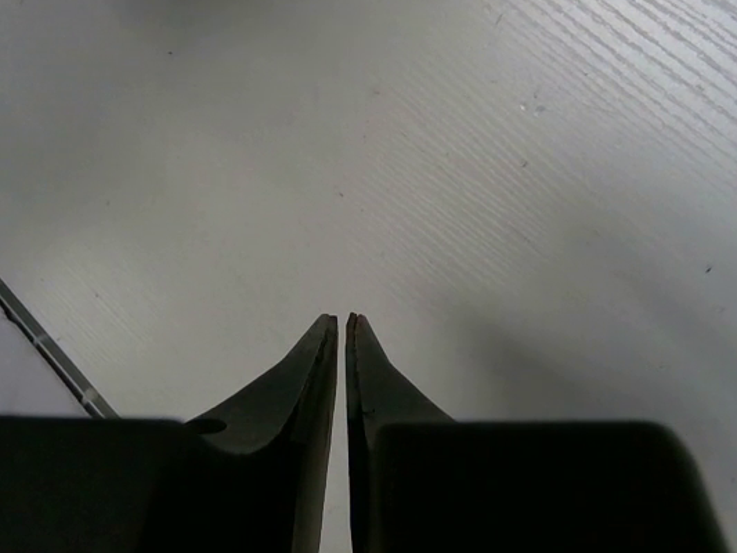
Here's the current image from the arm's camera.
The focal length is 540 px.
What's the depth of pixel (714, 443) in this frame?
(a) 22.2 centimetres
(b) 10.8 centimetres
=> a
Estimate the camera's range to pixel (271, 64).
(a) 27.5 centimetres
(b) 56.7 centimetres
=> a
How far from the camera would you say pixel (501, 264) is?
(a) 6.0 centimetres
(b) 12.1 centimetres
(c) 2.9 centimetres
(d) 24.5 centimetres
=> d
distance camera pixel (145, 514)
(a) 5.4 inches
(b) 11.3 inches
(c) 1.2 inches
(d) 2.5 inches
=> c
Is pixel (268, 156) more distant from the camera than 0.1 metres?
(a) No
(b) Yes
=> b
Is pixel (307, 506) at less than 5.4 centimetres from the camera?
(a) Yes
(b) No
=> b
